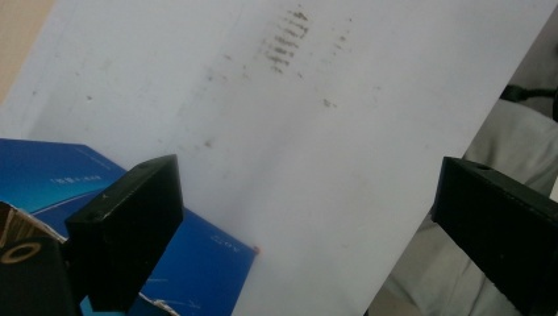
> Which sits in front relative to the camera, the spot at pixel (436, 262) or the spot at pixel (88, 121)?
the spot at pixel (88, 121)
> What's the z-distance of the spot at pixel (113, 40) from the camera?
about 33.5 centimeters
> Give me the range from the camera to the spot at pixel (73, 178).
about 24.9 centimeters
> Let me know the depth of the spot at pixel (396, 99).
about 32.1 centimeters
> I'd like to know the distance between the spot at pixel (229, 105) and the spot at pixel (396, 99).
about 19.0 centimeters
